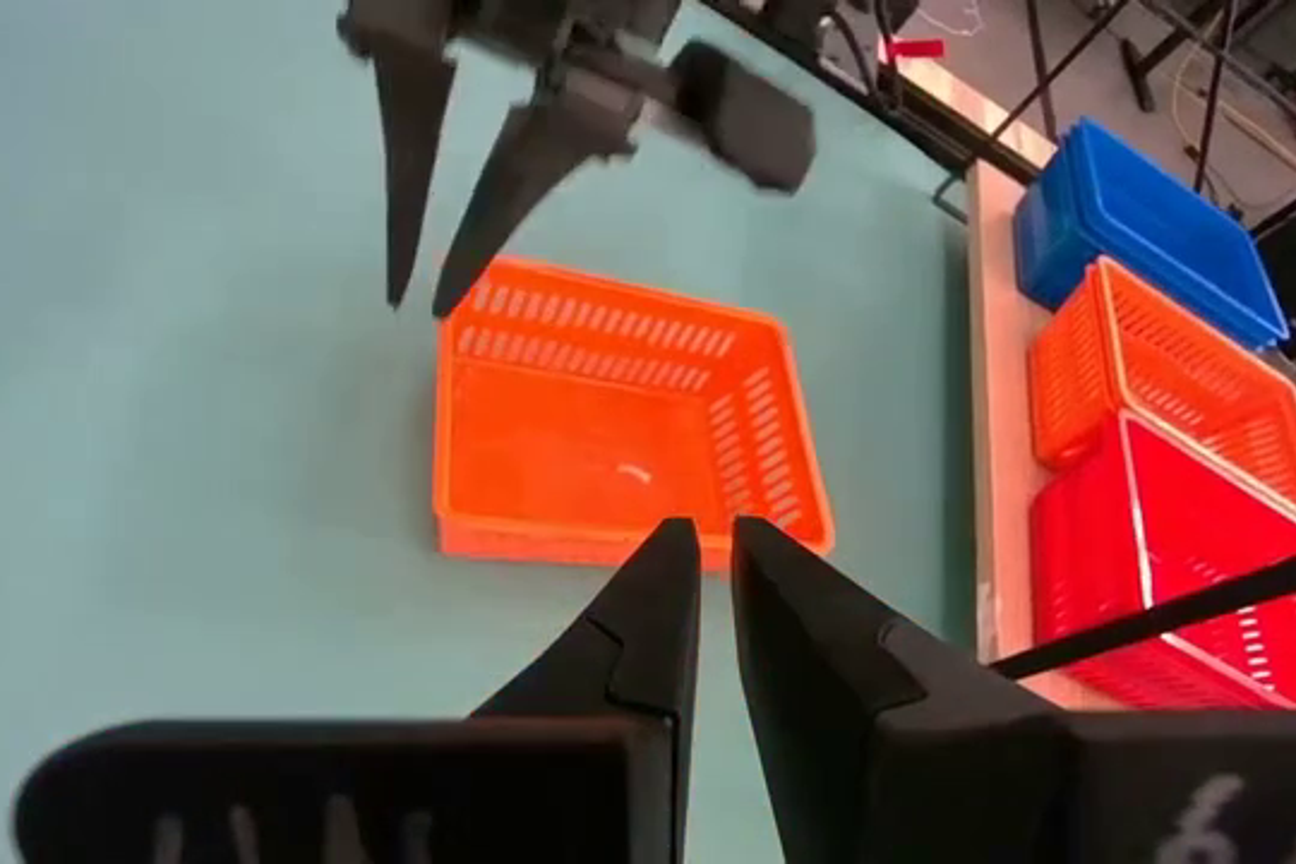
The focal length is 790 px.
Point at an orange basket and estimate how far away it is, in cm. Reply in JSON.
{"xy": [1155, 346], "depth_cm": 44.1}
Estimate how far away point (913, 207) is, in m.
0.575
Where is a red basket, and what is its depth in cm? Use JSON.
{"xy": [1138, 529], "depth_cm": 30.7}
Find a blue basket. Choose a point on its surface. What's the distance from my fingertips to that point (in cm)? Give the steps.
Where the fingertips would meet: pixel (733, 566), depth ~ 10.9 cm
Blue basket: pixel (1203, 248), depth ~ 53.0 cm
Ahead = object depth - fingertip depth = 53.0 - 10.9 = 42.1 cm
Right of the fingertips ~ 36.3 cm
Down from the fingertips ~ -14.5 cm
Distance = sqrt(ahead**2 + right**2 + down**2) = sqrt(42.1**2 + 36.3**2 + (-14.5)**2) = 57.4 cm
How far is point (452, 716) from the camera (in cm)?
26.2
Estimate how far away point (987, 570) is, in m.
0.358
